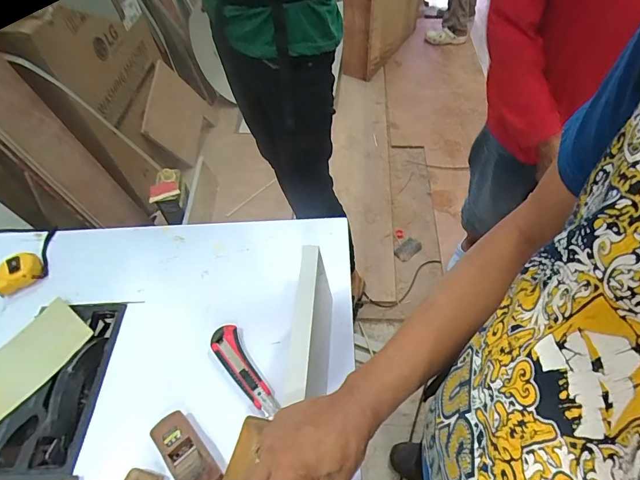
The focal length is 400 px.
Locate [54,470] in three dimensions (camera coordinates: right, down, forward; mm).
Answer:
(-342, 300, 545)

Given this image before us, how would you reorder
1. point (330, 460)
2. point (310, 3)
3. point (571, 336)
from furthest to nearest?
point (310, 3) → point (330, 460) → point (571, 336)

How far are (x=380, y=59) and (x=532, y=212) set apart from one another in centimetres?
227.9

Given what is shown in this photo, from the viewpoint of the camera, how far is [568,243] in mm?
227

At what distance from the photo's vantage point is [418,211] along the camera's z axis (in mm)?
1845

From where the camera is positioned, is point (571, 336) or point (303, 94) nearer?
point (571, 336)

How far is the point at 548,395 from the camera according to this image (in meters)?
0.217

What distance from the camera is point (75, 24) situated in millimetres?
1241

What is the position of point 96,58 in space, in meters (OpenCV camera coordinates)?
(-0.761, -0.623, 1.433)

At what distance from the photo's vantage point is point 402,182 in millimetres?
1940

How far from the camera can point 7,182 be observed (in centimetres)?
138.0

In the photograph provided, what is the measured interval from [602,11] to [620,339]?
2.080ft

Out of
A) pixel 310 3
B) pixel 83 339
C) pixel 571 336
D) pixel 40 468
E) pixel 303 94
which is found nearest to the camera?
pixel 571 336

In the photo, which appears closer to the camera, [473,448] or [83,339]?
[473,448]

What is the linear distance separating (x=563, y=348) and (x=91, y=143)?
1559 millimetres

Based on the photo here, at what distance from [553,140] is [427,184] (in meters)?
1.257

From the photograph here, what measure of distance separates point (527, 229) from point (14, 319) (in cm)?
78.1

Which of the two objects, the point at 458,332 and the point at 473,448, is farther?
the point at 458,332

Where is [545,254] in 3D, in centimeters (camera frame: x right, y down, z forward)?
(15.1, 0.9, 25.4)

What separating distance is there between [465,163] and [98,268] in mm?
1746

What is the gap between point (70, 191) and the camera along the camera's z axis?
4.381 ft

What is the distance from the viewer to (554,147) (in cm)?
67.8

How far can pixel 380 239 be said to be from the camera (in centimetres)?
175.8
